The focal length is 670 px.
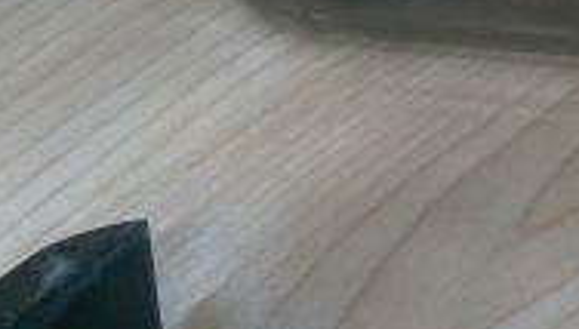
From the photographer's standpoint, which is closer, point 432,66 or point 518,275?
point 518,275

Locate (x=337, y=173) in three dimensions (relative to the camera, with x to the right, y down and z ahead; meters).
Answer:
(0.008, 0.002, 0.113)

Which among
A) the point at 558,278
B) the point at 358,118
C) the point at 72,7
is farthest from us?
the point at 72,7

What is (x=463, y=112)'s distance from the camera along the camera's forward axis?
115 mm

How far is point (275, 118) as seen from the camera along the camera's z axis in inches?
4.73

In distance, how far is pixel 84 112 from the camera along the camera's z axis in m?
0.127

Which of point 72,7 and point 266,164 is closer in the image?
point 266,164

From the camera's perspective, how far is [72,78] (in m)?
0.131

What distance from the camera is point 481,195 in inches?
4.20

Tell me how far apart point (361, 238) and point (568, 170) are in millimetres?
36

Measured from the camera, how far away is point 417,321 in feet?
0.323

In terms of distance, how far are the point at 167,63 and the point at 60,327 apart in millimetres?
68

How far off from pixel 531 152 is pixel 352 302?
4.0 cm

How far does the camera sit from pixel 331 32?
127mm

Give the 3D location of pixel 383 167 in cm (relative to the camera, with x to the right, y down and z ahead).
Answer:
(1.6, 0.1, 11.2)

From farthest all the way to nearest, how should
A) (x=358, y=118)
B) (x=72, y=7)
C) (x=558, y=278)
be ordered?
(x=72, y=7) → (x=358, y=118) → (x=558, y=278)

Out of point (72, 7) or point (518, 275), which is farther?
point (72, 7)

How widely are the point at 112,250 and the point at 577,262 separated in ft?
0.220

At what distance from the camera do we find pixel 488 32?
12.2cm

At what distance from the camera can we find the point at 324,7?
127 mm

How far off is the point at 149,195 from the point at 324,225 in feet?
0.098

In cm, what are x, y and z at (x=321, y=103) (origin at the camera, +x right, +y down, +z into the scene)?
(0.6, -1.1, 12.0)

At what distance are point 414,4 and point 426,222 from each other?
43mm
